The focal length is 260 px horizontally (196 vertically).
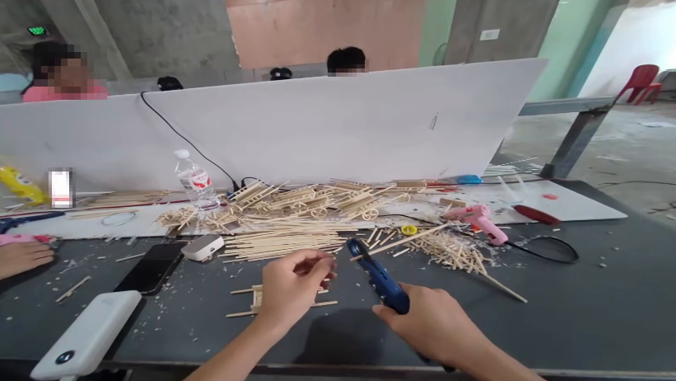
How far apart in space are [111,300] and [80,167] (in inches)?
31.69

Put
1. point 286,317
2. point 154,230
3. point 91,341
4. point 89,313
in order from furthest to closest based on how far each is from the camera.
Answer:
point 154,230 > point 89,313 > point 91,341 > point 286,317

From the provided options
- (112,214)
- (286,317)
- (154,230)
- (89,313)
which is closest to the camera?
(286,317)

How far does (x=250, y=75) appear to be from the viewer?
3.765 metres

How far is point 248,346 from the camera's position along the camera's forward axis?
247mm

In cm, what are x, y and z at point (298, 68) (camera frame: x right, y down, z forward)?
(-44.9, -172.0, 294.6)

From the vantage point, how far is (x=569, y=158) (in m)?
0.835

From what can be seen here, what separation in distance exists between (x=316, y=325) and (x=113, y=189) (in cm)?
105.8

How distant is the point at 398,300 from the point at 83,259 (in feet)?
2.324

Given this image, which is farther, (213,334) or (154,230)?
(154,230)

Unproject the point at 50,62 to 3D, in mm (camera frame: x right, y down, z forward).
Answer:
(-1595, -942, 1368)

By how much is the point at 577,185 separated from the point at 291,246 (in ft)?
2.833

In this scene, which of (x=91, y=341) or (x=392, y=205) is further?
(x=392, y=205)

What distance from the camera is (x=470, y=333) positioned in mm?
243

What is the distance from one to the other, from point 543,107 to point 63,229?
4.458 ft

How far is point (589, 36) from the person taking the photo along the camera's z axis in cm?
719.7

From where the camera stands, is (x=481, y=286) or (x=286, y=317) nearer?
(x=286, y=317)

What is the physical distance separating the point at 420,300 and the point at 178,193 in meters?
0.915

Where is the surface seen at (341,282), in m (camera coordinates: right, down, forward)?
(0.005, 0.214, 0.443)

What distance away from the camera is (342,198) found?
70.5 cm

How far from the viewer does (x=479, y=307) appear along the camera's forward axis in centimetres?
40.4

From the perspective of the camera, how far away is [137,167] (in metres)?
0.832

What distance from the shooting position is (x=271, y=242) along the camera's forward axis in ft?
1.817
